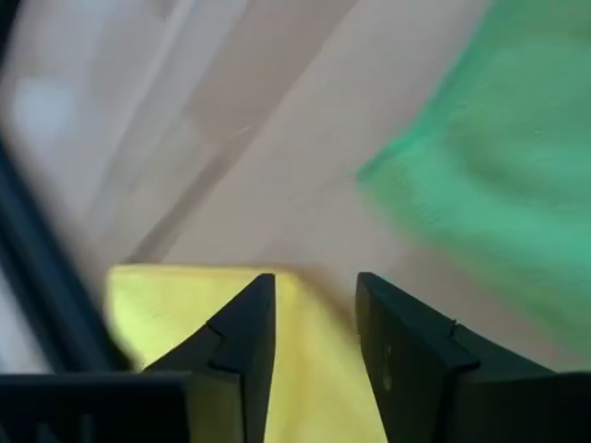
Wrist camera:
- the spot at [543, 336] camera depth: 15.4 cm
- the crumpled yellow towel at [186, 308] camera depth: 23.8 cm
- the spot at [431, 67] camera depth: 16.5 cm
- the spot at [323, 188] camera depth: 19.4 cm
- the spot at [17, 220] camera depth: 31.3 cm
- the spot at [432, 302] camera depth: 17.4 cm
